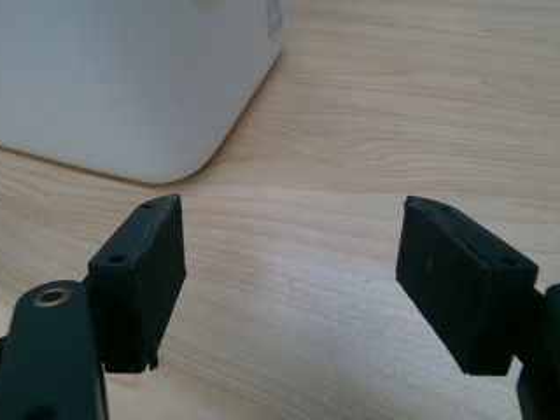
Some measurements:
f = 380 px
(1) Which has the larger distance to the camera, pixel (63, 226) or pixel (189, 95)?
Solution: pixel (63, 226)
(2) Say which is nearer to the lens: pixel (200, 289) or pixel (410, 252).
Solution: pixel (410, 252)
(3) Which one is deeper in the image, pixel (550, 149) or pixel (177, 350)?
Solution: pixel (550, 149)
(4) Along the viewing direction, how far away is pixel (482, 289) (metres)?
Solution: ~0.073 m
